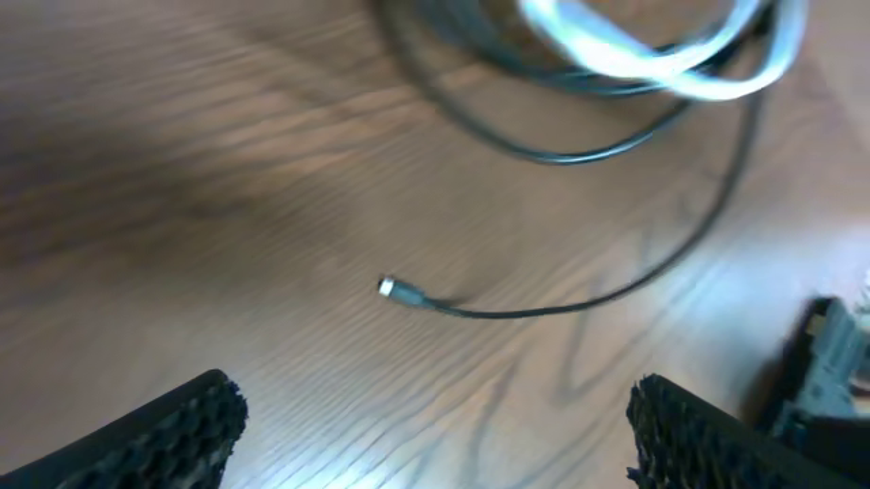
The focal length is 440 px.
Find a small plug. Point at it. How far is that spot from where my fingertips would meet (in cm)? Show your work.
Where the fingertips would meet: pixel (433, 400), depth ≈ 9.5 cm
Small plug: pixel (394, 290), depth ≈ 28.1 cm
Ahead = object depth − fingertip depth = 28.1 − 9.5 = 18.6 cm
Right of the fingertips ≈ -2.6 cm
Down from the fingertips ≈ -0.5 cm
Total distance = √(ahead² + right² + down²) = √(18.6² + (-2.6)² + (-0.5)²) = 18.8 cm
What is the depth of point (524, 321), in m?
0.320
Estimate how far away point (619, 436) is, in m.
0.333
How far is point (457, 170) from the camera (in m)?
0.326
